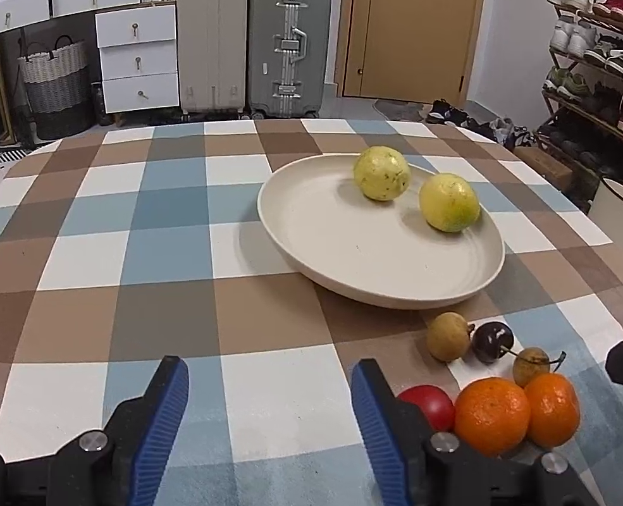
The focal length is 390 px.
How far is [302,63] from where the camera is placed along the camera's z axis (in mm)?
1703

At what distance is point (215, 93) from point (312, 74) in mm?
476

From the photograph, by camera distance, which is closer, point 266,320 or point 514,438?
point 514,438

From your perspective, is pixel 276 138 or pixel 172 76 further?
pixel 172 76

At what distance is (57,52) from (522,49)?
9.301 ft

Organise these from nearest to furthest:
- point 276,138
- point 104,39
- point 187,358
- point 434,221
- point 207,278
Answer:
point 187,358
point 207,278
point 434,221
point 276,138
point 104,39

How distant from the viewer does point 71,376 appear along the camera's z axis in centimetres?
21.6

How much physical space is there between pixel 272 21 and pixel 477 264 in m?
1.645

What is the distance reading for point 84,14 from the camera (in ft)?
5.242

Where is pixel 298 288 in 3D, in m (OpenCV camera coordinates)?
(-0.010, 0.028, 0.309)

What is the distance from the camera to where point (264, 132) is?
22.00 inches

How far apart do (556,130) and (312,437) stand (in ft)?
7.364

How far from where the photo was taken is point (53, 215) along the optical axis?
1.158ft

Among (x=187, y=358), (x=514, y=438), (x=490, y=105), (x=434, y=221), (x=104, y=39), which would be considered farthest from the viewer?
(x=490, y=105)

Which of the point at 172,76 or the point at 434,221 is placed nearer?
the point at 434,221

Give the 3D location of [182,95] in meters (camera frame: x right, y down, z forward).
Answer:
(-0.605, -0.769, 1.698)

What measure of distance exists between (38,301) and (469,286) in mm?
363

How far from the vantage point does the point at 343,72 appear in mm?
2418

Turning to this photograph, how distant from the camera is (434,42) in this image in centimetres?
244.4

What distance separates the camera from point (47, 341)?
233 mm

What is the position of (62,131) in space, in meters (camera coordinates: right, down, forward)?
(-1.298, -0.662, 1.685)

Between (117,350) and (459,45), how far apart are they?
307.9 centimetres

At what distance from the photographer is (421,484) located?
0.075m
